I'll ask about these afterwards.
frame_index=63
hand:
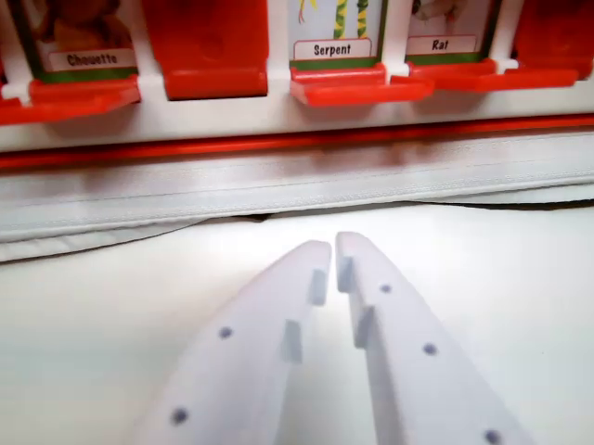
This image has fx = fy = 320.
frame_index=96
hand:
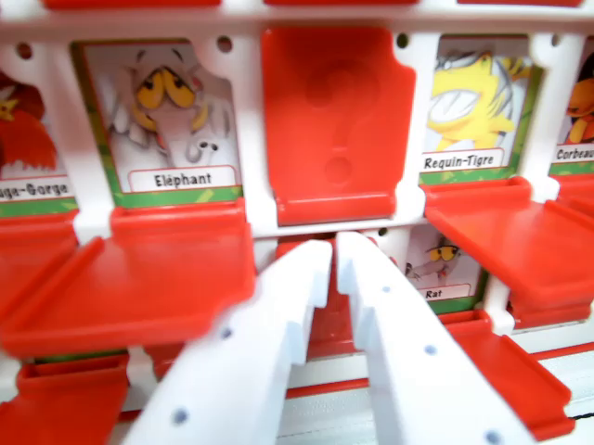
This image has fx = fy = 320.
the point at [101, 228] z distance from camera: 63 millimetres
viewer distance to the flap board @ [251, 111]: 61 millimetres
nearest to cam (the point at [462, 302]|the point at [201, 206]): the point at [201, 206]
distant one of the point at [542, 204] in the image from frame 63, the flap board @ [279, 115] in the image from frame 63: the point at [542, 204] in the image from frame 63
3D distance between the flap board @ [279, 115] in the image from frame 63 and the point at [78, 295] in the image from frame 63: 81 millimetres
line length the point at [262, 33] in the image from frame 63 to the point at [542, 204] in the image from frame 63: 118 millimetres
